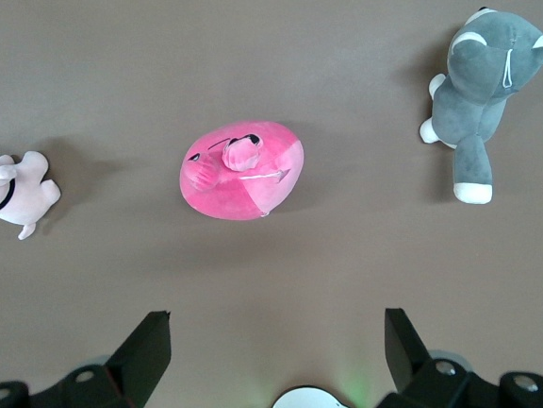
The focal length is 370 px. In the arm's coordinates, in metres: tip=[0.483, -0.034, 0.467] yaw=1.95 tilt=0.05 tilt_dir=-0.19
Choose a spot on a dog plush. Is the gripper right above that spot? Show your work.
Dog plush: pixel (498, 51)
Spot straight below the gripper: (301, 173)
Gap right in the picture ≈ 0.250 m
Gap up in the picture ≈ 0.172 m
Picture right, in the arm's axes = (cos(yaw), sin(yaw)) = (cos(1.95), sin(1.95)) = (-0.370, 0.929)
Picture up, in the arm's axes = (-sin(yaw), cos(yaw)) = (-0.929, -0.370)
Move = gap right × picture right + gap up × picture up = 0.250 × (-0.370, 0.929) + 0.172 × (-0.929, -0.370) = (-0.252, 0.169) m
Target = tip + move = (0.483, -0.034) + (-0.252, 0.169) = (0.231, 0.135) m
Length of the move = √((-0.252)² + 0.169²) = 0.303 m
Lined up (within 0.02 m)? 0.303 ≥ 0.02, so no
